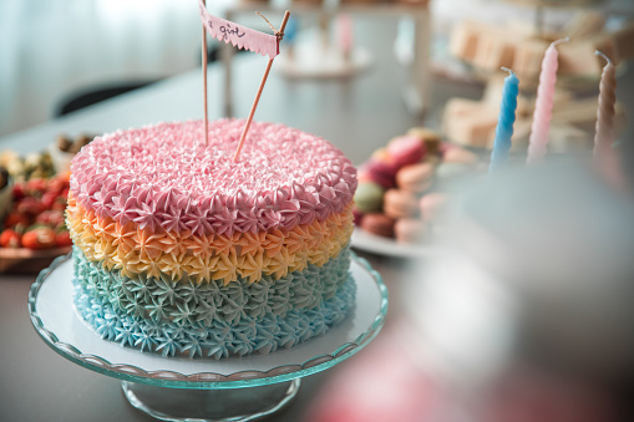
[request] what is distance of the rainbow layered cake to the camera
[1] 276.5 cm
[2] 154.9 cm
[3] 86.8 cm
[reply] [3] 86.8 cm
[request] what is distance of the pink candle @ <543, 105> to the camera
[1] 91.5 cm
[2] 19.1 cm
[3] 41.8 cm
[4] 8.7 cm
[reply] [1] 91.5 cm
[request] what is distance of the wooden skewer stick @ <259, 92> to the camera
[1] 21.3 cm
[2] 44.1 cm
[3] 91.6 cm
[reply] [3] 91.6 cm
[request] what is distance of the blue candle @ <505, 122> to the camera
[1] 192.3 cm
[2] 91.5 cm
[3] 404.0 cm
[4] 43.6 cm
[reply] [2] 91.5 cm
